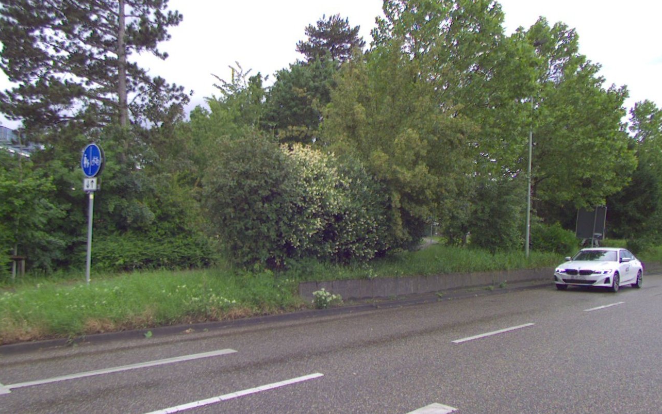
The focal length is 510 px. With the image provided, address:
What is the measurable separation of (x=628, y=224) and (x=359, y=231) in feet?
83.0

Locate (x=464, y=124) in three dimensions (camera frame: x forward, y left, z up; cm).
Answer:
(1408, -349, 208)

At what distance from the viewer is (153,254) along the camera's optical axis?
699 inches

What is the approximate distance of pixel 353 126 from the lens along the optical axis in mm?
15327

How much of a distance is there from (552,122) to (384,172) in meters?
12.3

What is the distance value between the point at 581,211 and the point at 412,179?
17.4 meters

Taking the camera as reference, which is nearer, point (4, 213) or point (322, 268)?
point (322, 268)

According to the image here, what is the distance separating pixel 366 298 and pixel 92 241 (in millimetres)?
10124

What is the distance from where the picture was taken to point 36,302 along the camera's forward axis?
7284 mm

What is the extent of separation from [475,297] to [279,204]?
22.1 ft

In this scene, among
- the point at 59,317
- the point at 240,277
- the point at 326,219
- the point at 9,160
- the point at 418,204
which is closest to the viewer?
the point at 59,317

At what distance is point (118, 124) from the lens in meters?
17.2

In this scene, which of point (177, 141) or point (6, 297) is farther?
point (177, 141)

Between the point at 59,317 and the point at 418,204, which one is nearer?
the point at 59,317

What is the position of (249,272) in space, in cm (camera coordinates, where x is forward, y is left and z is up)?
(1070, 174, -135)

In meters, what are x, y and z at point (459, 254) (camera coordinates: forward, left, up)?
(16.70, -4.03, -1.48)

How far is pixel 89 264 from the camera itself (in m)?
16.1

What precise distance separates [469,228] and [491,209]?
145 cm

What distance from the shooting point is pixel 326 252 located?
42.6 ft

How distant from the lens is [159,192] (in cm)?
1874

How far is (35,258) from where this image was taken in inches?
594

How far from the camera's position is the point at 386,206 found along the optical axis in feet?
45.3

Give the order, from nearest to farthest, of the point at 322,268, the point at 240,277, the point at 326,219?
the point at 240,277 → the point at 322,268 → the point at 326,219
